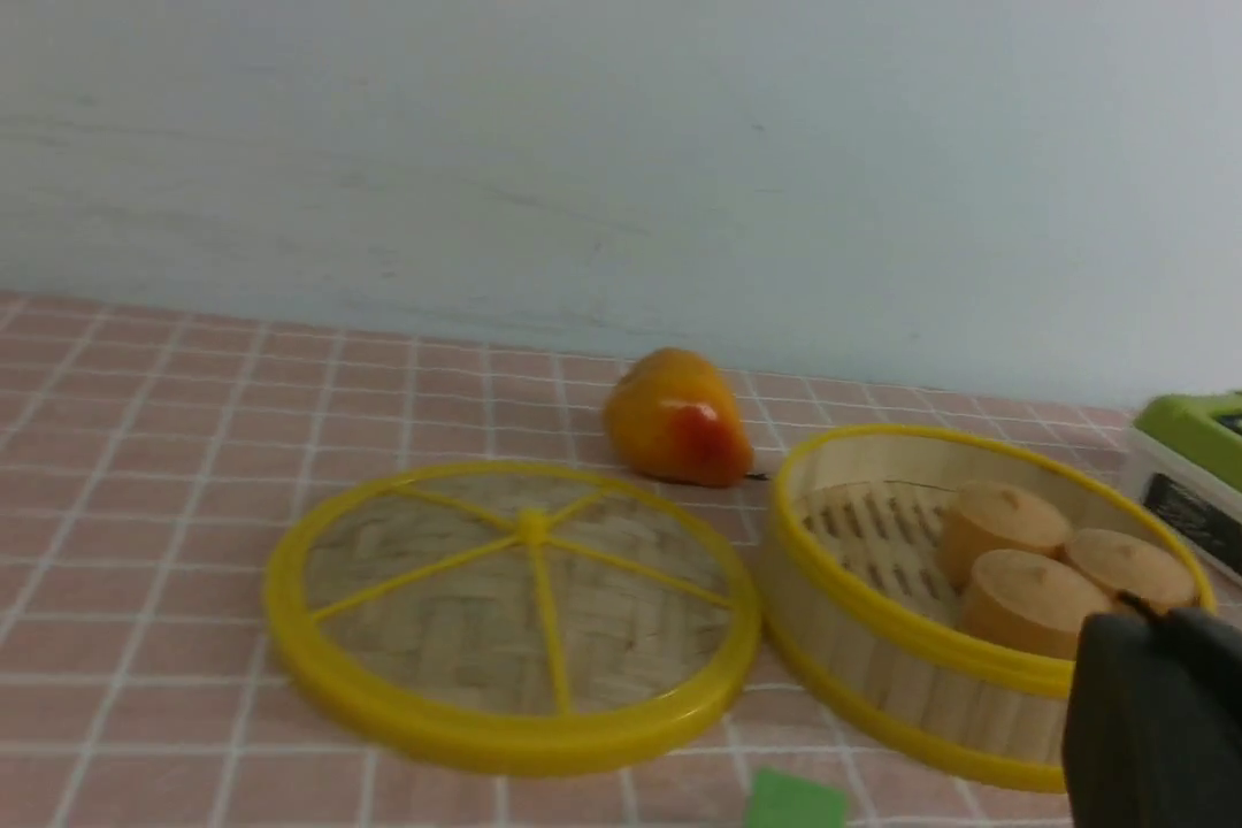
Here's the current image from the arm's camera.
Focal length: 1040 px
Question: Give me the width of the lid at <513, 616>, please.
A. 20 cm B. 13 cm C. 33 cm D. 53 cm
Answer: A.

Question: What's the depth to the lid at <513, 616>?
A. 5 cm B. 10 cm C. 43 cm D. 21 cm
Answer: C.

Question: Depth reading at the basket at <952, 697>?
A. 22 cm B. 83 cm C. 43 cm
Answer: C.

